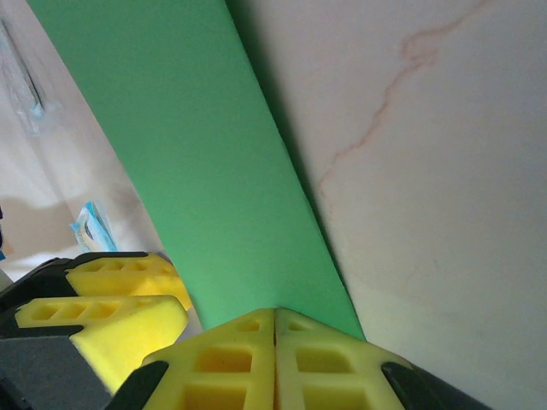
| the spot at (263, 173) depth (from camera) | 69 millimetres |
| the spot at (467, 69)/the spot at (223, 330) farther from lens | The spot at (223, 330) |
| which nearer the spot at (65, 115) or the spot at (279, 95) | The spot at (279, 95) |
| nearest pick (the spot at (254, 329), the spot at (387, 298)) | The spot at (387, 298) |
| the spot at (279, 95) → the spot at (263, 173) length | 16 millimetres |
| distance between the spot at (387, 298) and the spot at (223, 330) | 38 millimetres |
